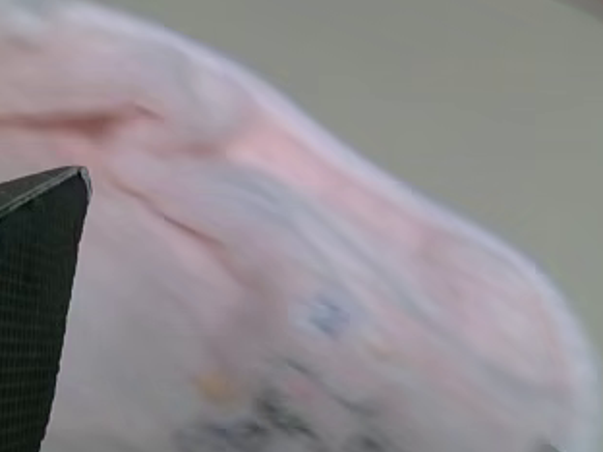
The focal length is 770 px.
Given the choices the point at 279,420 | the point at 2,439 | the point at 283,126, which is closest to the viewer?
the point at 2,439

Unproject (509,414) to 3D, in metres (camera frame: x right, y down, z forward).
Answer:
(0.060, 0.054, 0.228)

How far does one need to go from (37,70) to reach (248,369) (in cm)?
11.6

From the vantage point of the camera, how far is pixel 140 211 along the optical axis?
9.68 inches

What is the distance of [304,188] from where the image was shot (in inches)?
10.87

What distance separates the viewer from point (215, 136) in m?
0.27

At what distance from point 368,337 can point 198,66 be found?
0.341 feet

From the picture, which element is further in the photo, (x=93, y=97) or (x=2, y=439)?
(x=93, y=97)

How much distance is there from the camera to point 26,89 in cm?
24.5

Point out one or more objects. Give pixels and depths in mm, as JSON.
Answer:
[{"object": "towel", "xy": [248, 267], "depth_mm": 241}]

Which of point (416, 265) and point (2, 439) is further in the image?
point (416, 265)

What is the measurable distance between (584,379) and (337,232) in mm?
90

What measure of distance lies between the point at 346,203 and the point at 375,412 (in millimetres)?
84

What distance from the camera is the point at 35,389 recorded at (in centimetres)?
8.4

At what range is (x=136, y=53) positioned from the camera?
242mm

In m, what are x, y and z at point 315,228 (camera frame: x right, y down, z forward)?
(0.005, 0.000, 0.262)

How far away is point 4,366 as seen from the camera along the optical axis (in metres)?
0.07

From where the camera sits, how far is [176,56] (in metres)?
0.25
